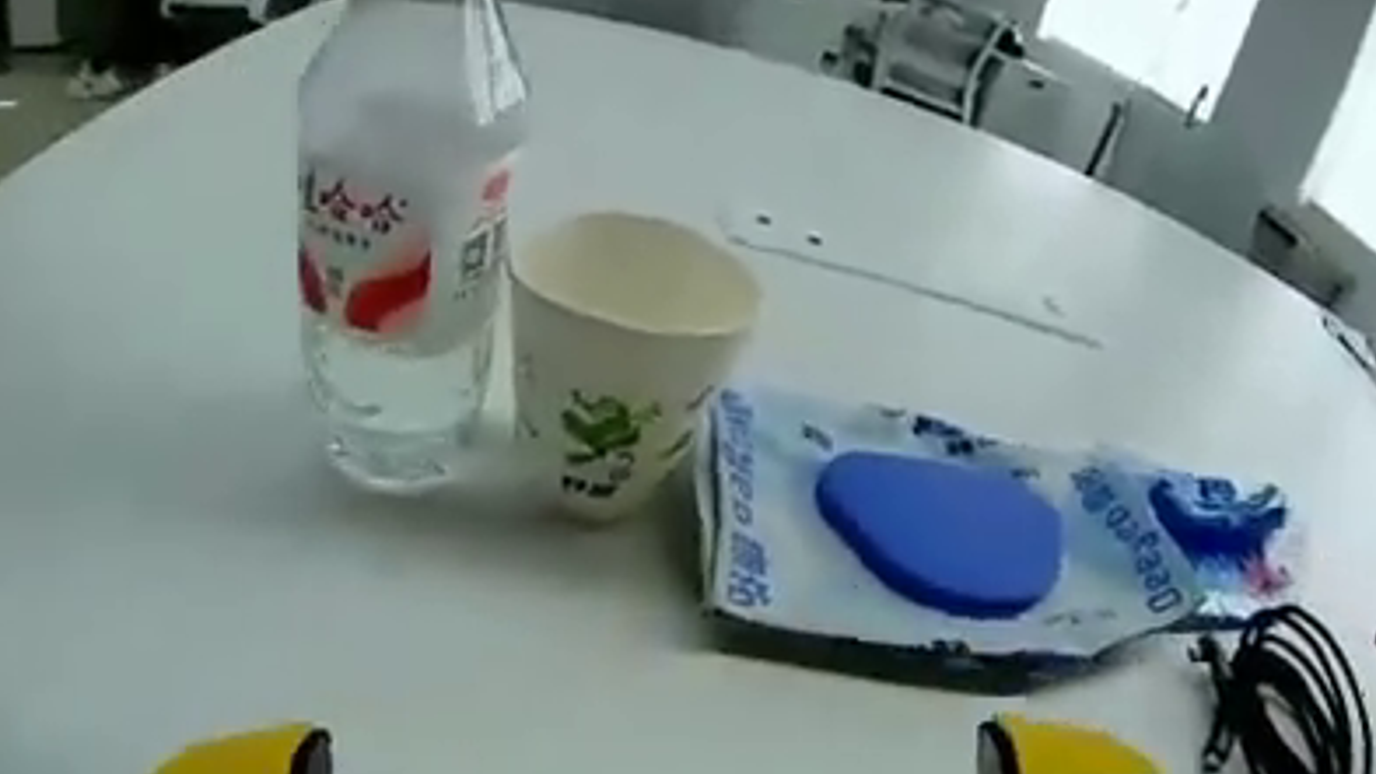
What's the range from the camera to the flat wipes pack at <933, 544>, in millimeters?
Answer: 244
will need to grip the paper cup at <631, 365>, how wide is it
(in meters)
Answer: 0.057
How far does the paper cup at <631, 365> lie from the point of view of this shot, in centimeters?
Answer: 19.0
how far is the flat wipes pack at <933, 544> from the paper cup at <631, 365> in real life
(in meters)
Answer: 0.130
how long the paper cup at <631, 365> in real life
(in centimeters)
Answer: 8.3
